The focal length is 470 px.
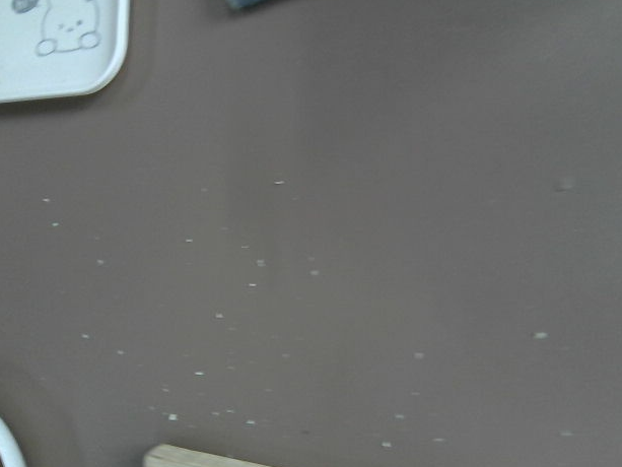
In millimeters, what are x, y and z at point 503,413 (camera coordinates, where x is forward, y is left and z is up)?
(246, -101, -94)

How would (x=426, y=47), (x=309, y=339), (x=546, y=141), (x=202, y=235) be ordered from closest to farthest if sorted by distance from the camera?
(x=546, y=141), (x=426, y=47), (x=309, y=339), (x=202, y=235)

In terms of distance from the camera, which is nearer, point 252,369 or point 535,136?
point 535,136

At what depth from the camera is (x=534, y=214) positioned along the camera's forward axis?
242 millimetres

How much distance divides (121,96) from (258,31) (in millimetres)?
112

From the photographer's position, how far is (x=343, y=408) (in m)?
0.275

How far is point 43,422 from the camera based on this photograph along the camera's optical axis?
352 millimetres

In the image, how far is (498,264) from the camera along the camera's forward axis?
0.813ft

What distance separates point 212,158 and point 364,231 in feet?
0.369

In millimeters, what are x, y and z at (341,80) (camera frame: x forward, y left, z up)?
(278, -18, 90)

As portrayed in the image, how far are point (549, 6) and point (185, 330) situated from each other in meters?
0.284

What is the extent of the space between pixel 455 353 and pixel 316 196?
0.118 m

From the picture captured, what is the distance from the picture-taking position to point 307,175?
284 millimetres

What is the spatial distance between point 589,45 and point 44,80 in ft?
1.174

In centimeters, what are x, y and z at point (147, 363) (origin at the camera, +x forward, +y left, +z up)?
(32.2, 11.2, -9.0)

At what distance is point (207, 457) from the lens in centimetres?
29.0

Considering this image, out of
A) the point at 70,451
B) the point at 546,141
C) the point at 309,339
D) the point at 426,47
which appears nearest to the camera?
the point at 546,141

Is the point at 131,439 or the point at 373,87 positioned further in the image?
the point at 131,439

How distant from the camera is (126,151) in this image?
1.083 feet

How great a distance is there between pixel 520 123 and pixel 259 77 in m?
0.156

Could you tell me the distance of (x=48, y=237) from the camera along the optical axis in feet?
1.160

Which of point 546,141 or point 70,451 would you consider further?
point 70,451

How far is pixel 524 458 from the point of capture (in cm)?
24.3
